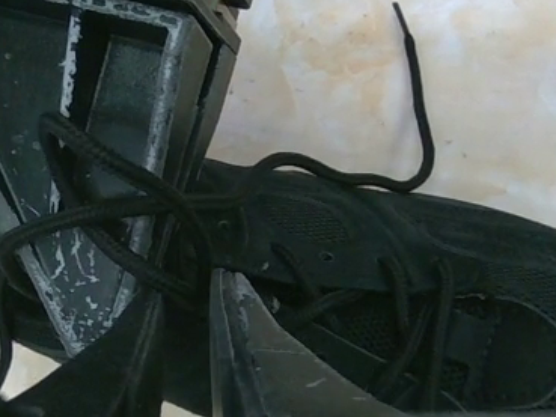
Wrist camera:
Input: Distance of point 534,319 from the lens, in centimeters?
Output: roughly 17.6 centimeters
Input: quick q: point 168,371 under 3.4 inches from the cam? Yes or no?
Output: no
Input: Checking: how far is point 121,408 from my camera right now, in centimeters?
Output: roughly 7.9 centimeters
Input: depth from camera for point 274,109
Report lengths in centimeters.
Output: roughly 30.6 centimeters
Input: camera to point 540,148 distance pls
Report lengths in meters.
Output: roughly 0.264 meters
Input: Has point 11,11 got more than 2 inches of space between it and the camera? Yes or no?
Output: yes
